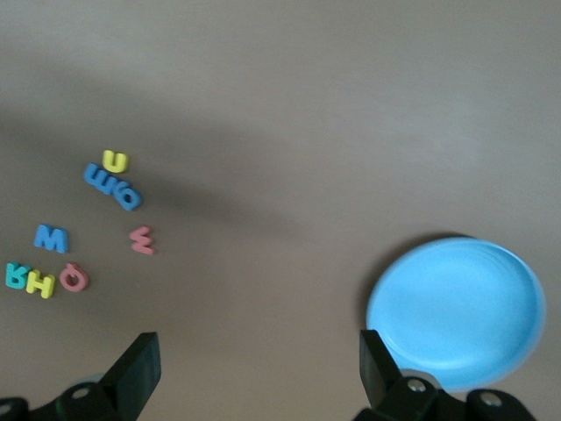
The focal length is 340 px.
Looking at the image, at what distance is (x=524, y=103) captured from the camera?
354 millimetres

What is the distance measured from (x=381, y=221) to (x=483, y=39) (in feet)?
0.70

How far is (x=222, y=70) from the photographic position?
0.37 meters

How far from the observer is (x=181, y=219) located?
41.0cm

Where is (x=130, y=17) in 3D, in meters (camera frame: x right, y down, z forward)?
(-0.162, -0.207, 0.358)

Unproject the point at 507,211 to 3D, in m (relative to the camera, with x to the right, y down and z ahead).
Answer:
(0.256, 0.000, 0.382)

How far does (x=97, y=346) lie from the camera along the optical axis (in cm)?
46.1

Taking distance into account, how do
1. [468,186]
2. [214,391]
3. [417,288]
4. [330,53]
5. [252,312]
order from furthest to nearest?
[214,391] → [252,312] → [417,288] → [468,186] → [330,53]

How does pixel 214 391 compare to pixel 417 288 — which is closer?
pixel 417 288

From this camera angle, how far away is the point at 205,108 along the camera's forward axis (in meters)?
0.38

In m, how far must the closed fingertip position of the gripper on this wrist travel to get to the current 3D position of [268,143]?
0.26

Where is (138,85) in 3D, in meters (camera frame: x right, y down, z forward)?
(-0.160, -0.141, 0.375)

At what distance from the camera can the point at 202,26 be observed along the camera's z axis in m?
0.36

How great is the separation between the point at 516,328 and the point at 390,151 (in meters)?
0.26

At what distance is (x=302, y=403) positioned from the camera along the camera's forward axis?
0.46m

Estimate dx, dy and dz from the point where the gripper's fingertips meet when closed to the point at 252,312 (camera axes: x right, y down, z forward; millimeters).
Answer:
(-28, 69, 269)

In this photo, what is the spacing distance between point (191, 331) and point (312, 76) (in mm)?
348

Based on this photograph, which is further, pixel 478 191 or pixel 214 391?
pixel 214 391

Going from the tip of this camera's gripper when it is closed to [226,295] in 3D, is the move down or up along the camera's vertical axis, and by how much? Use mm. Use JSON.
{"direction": "down", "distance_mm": 46}

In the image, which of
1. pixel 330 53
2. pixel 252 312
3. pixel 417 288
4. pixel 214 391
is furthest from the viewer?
pixel 214 391

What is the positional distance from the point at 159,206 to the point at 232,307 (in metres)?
0.16

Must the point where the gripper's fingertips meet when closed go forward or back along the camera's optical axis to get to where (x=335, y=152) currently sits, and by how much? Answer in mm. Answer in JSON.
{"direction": "forward", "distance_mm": 215}

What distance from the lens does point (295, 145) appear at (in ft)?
1.25

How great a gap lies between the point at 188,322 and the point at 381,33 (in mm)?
410

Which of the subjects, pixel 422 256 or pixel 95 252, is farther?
pixel 95 252

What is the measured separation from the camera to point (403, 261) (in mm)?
381

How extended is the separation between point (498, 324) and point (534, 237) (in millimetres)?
113
